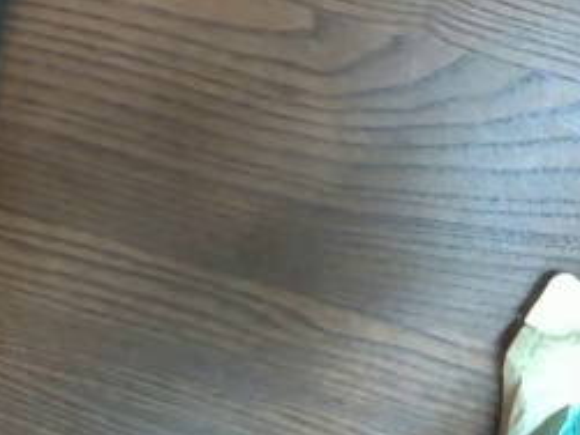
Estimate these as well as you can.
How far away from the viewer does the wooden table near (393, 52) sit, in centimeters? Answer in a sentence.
The wooden table near (393, 52) appears at a camera distance of 32.1 centimeters.
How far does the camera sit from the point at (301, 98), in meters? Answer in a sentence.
The camera is separated from the point at (301, 98) by 0.327 meters.
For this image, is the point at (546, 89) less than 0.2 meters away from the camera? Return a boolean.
false
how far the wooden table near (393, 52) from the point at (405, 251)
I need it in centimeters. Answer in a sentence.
The actual distance between the wooden table near (393, 52) and the point at (405, 251) is close to 8.7 centimeters.
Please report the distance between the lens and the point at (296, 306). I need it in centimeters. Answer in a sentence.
The camera is separated from the point at (296, 306) by 33.8 centimeters.
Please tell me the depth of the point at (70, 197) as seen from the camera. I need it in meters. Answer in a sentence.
The depth of the point at (70, 197) is 0.342 meters.
